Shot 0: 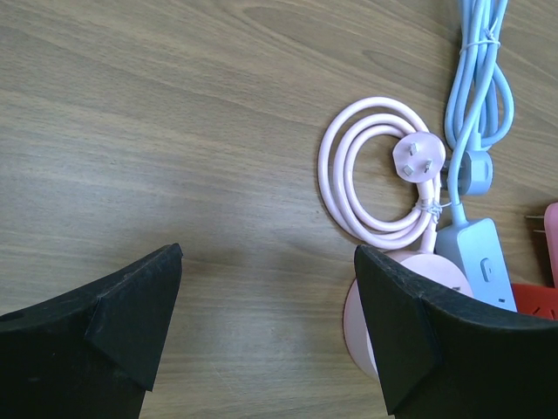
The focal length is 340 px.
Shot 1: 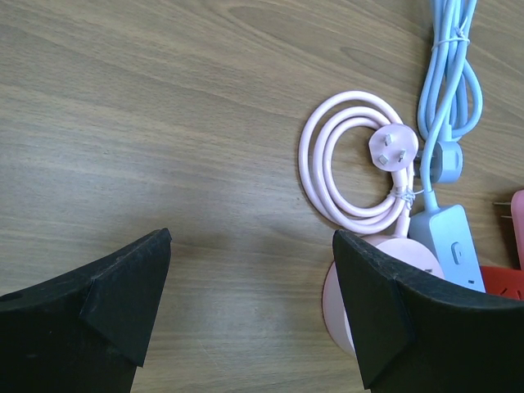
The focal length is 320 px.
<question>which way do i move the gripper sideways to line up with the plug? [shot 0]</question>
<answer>right</answer>
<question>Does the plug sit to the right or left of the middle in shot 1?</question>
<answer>right</answer>
